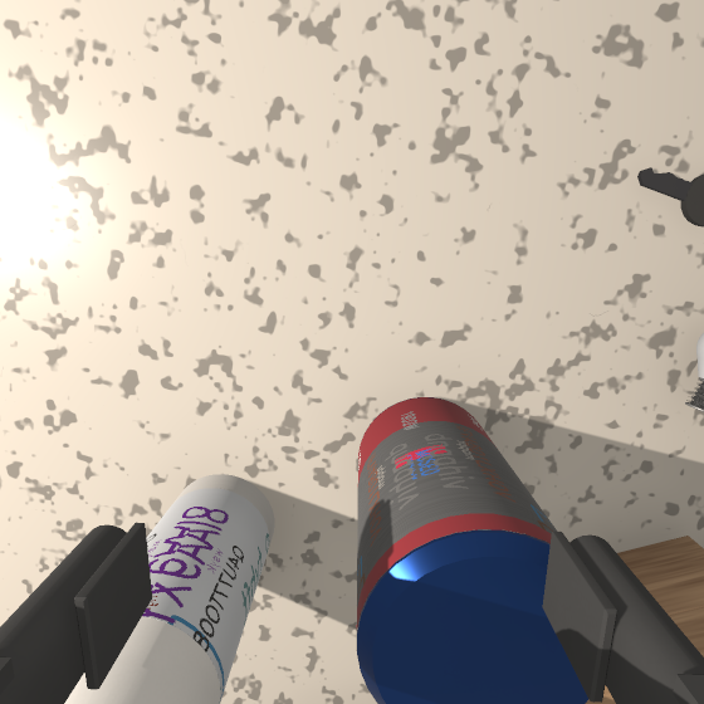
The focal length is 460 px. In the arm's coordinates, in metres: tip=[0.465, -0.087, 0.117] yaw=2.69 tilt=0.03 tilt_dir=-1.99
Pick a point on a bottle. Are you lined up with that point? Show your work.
Bottle: at (192, 597)
Going straight down, the gripper lands at: (353, 400)
Error right in the image ≈ -0.054 m
Error up in the image ≈ -0.045 m
Image right, in the arm's axes = (cos(yaw), sin(yaw)) = (cos(2.69), sin(2.69)) = (-0.900, 0.436)
Image up, in the arm's axes = (-sin(yaw), cos(yaw)) = (-0.436, -0.900)
Move = error right × image right + error up × image up = -0.054 × (-0.900, 0.436) + (-0.045) × (-0.436, -0.900) = (0.068, 0.017) m
New position = tip + move = (0.465, -0.087) + (0.068, 0.017) = (0.533, -0.070) m
Distance to move = √(0.068² + 0.017²) = 0.070 m
Lined up (within 0.02 m)? 0.070 ≥ 0.02, so no
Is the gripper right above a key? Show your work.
Key: at (678, 191)
Going straight down, the gripper lands at: (353, 400)
Error right in the image ≈ 0.143 m
Error up in the image ≈ 0.101 m
Image right, in the arm's axes = (cos(yaw), sin(yaw)) = (cos(2.69), sin(2.69)) = (-0.900, 0.436)
Image up, in the arm's axes = (-sin(yaw), cos(yaw)) = (-0.436, -0.900)
Move = error right × image right + error up × image up = 0.143 × (-0.900, 0.436) + 0.101 × (-0.436, -0.900) = (-0.173, -0.029) m
New position = tip + move = (0.465, -0.087) + (-0.173, -0.029) = (0.292, -0.116) m
Distance to move = √((-0.173)² + (-0.029)²) = 0.175 m
Lined up (within 0.02 m)? 0.175 ≥ 0.02, so no
